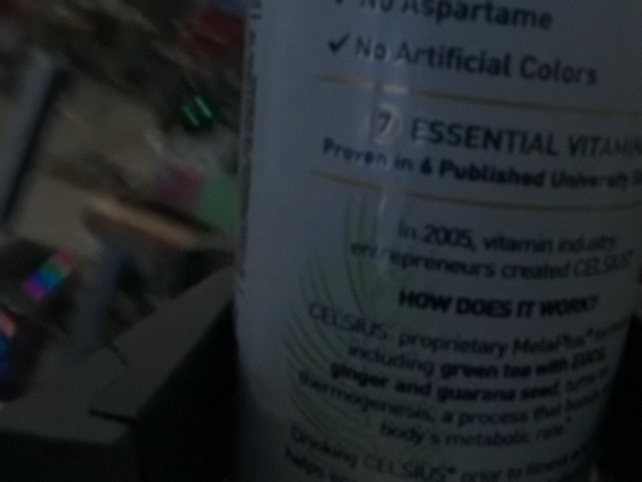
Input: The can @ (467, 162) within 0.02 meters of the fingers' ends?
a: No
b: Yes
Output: a
